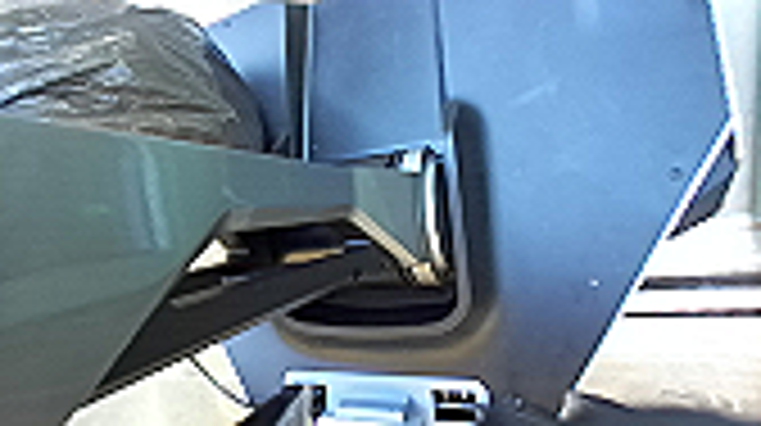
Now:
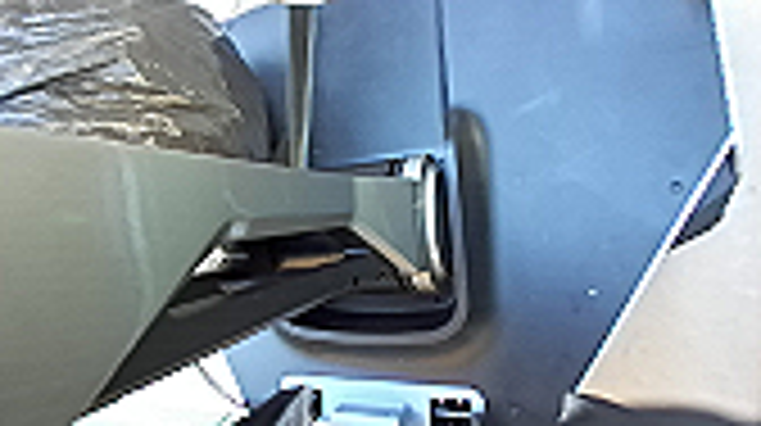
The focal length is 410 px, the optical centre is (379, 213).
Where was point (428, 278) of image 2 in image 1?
[428, 269]
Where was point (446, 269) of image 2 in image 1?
[446, 260]
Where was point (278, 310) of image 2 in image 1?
[279, 301]
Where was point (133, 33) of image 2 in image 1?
[128, 38]
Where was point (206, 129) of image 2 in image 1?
[203, 127]
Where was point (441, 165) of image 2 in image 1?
[441, 156]
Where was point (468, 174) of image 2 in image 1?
[468, 165]
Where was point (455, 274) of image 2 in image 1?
[455, 265]
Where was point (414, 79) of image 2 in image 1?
[406, 74]
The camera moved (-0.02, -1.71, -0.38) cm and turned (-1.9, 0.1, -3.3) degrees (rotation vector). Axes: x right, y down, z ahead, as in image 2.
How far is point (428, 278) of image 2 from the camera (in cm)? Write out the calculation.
Same point in image 1: (428, 269)
Lens distortion: small
Without the rotation = (428, 269) rotated by (1.9, -0.1, 3.3) degrees = (424, 258)
Disparity in y = 258 - 278 = -20 px
Pixels from centre = 258 - 213 = 45 px
Depth = (focal length * move down - pixels from centre * move ahead) / disparity = (410 * (-1.71) - 45 * (-0.38)) / (-20) = (-701.1 - (-17.1)) / (-20) = -684 / (-20) = 34.2 cm
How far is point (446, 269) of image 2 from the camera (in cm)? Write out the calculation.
Same point in image 1: (446, 260)
Lens distortion: small
Without the rotation = (446, 260) rotated by (1.9, -0.1, 3.3) degrees = (443, 250)
Disparity in y = 250 - 269 = -19 px
Pixels from centre = 250 - 213 = 37 px
Depth = (focal length * move down - pixels from centre * move ahead) / disparity = (410 * (-1.71) - 37 * (-0.38)) / (-19) = (-701.1 - (-14.06)) / (-19) = -687.04 / (-19) = 36.2 cm
